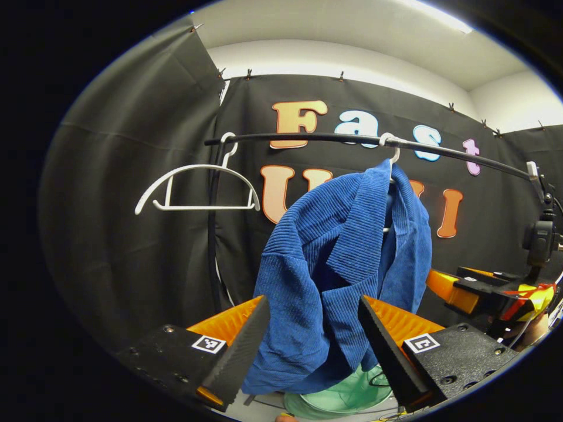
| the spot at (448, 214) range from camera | 74.5 cm |
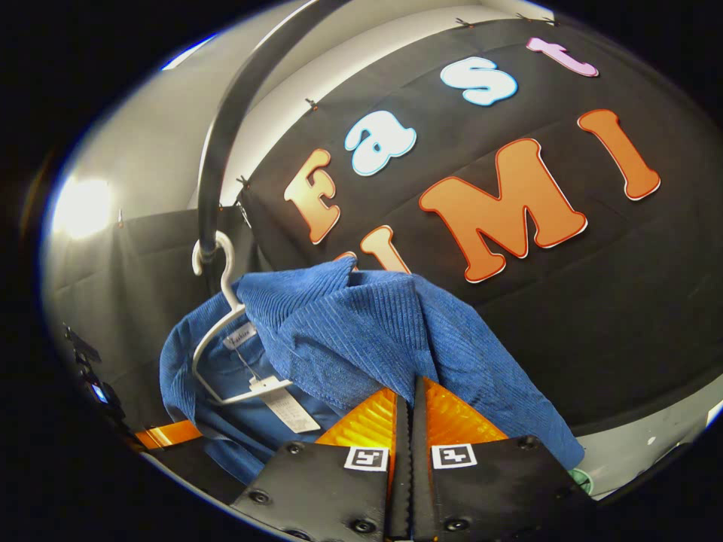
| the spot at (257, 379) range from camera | 21.8 cm |
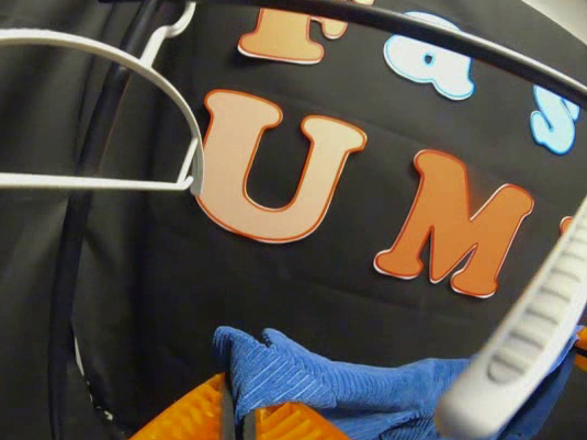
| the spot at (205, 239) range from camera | 74.8 cm |
